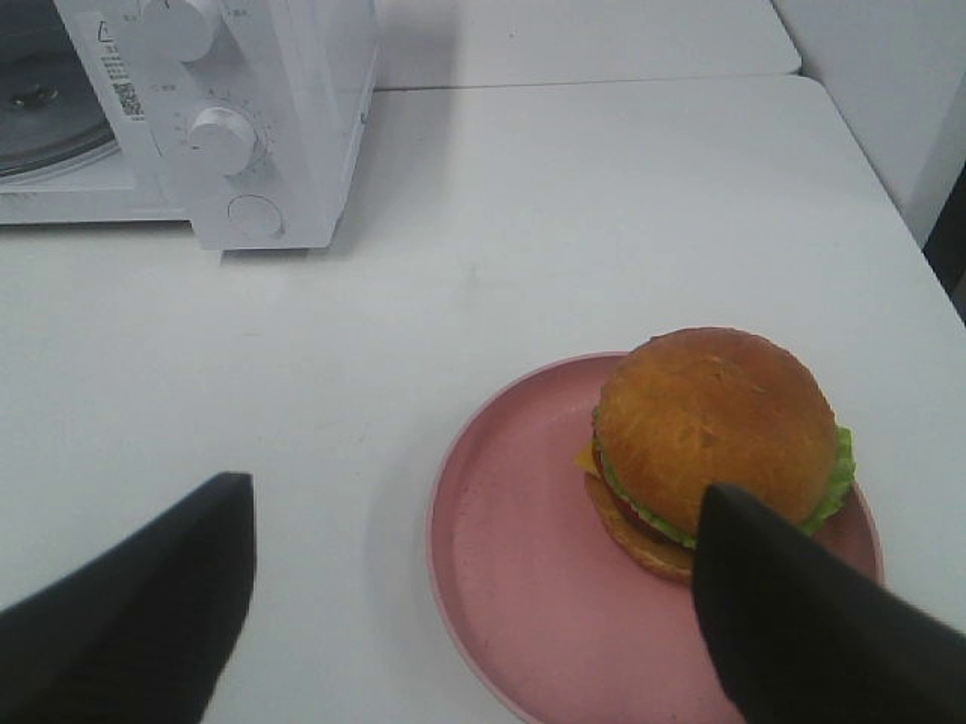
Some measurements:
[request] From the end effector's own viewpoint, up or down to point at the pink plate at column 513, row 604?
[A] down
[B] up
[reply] [A] down
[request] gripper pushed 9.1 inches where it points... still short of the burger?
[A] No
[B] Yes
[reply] [A] No
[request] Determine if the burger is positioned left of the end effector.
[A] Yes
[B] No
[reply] [B] No
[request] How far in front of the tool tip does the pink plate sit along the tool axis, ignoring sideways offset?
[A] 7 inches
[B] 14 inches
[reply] [A] 7 inches
